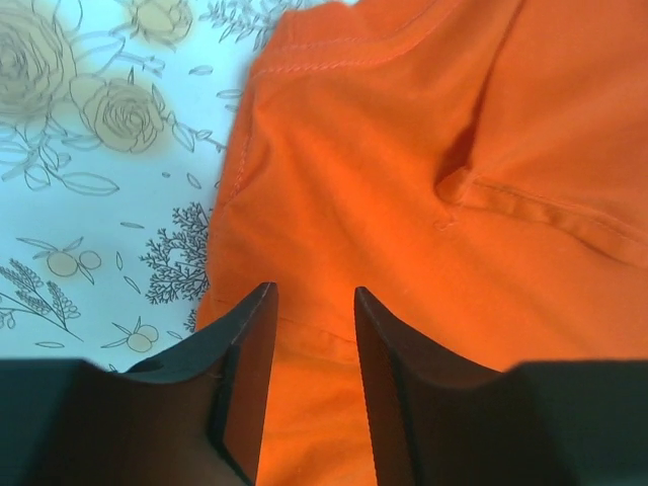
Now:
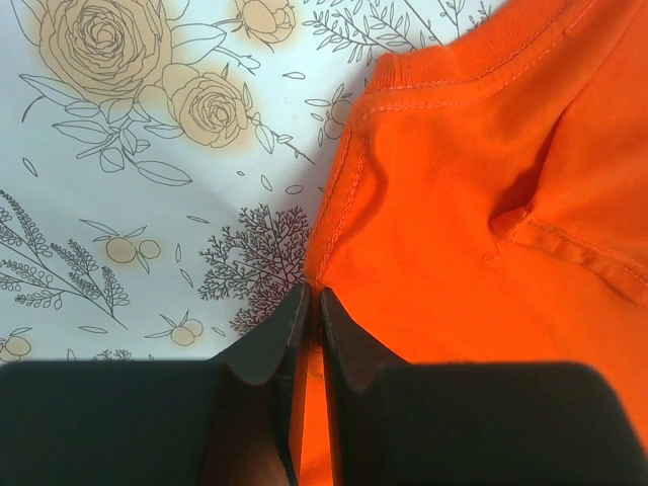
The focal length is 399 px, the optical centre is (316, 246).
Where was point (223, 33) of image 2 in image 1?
[122, 39]
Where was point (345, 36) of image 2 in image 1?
[246, 24]
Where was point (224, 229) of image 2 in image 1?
[160, 232]
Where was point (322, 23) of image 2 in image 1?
[219, 14]
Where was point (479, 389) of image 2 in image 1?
on the gripper
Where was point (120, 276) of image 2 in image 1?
[67, 290]
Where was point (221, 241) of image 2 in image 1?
[159, 244]
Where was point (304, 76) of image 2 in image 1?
[211, 70]
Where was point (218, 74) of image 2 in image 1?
[124, 79]
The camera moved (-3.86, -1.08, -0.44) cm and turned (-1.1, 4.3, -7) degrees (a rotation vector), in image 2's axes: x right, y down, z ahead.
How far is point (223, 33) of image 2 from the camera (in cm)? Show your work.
In image 1: (122, 39)
Lens distortion: small
Without the rotation = (122, 39) rotated by (1.1, -4.3, 7) degrees = (110, -4)
Parallax in x = 110 − 223 = -113 px
Pixels from centre = 110 − 316 = -206 px
Depth = (focal length × move right − pixels from centre × move ahead) / parallax = (399 × (-3.86) − (-206) × (-0.44)) / (-113) = (-1540.14 − 90.64) / (-113) = -1630.78 / (-113) = 14.4 cm
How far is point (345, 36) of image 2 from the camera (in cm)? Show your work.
In image 1: (246, 24)
Lens distortion: small
Without the rotation = (246, 24) rotated by (1.1, -4.3, 7) degrees = (243, 2)
Parallax in x = 243 − 345 = -102 px
Pixels from centre = 243 − 316 = -73 px
Depth = (focal length × move right − pixels from centre × move ahead) / parallax = (399 × (-3.86) − (-73) × (-0.44)) / (-102) = (-1540.14 − 32.12) / (-102) = -1572.26 / (-102) = 15.4 cm
